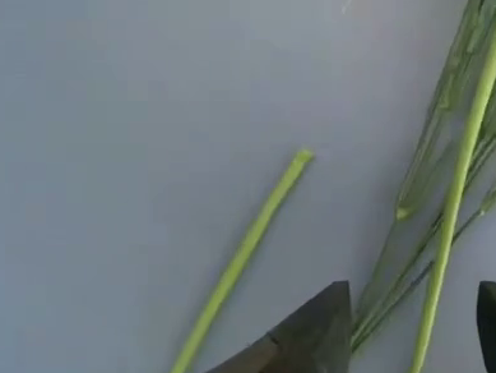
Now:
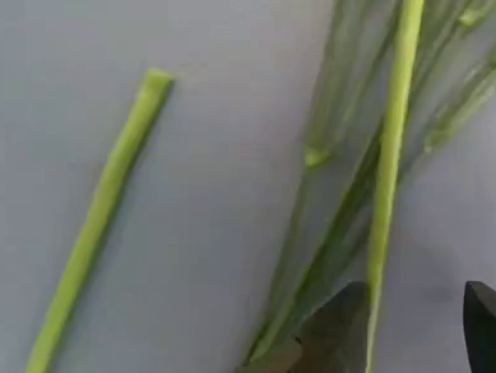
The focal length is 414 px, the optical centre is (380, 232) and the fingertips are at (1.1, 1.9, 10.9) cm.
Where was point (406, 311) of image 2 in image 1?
[454, 325]
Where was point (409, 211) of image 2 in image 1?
[465, 258]
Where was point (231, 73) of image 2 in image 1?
[351, 156]
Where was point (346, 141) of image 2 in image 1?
[422, 207]
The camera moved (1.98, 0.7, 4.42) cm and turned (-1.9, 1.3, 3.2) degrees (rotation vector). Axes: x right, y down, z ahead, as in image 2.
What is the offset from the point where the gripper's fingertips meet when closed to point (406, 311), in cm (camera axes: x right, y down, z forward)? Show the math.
In image 1: (454, 325)
Lens distortion: small
With the camera's turn undone = (454, 325) rotated by (1.9, -1.3, -3.2) degrees = (449, 306)
Disparity in x = 449 − 406 = 43 px
Pixels from centre = 449 − 380 = 69 px
Depth = (focal length × move right − pixels from centre × move ahead) / disparity = (414 × 1.98 − 69 × 4.42) / 43 = (819.72 − 304.98) / 43 = 514.74 / 43 = 12.0 cm
Right of the camera = (x − centre x) × depth / focal length = (406 − 380) × 12.0 / 414 = 0.8 cm
Down from the camera = (y − centre y) × depth / focal length = (311 − 232) × 12.0 / 414 = 2.3 cm
Offset = (right, down, depth) − fingertips = (0.8, 2.3, 12.0) − (1.1, 1.9, 10.9) = (-0.3, 0.4, 1.1) cm
Between the fingers? maybe
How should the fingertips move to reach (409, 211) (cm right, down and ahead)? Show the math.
In image 1: (465, 258)
Lens distortion: small
With the camera's turn undone = (465, 258) rotated by (1.9, -1.3, -3.2) degrees = (456, 240)
Disparity in x = 456 − 409 = 47 px
Pixels from centre = 456 − 380 = 76 px
Depth = (focal length × move right − pixels from centre × move ahead) / disparity = (414 × 1.98 − 76 × 4.42) / 47 = (819.72 − 335.92) / 47 = 483.8 / 47 = 10.3 cm
Right of the camera = (x − centre x) × depth / focal length = (409 − 380) × 10.3 / 414 = 0.7 cm
Down from the camera = (y − centre y) × depth / focal length = (211 − 232) × 10.3 / 414 = -0.5 cm
Offset = (right, down, depth) − fingertips = (0.7, -0.5, 10.3) − (1.1, 1.9, 10.9) = (-0.4, -2.4, -0.6) cm
Between the fingers? no
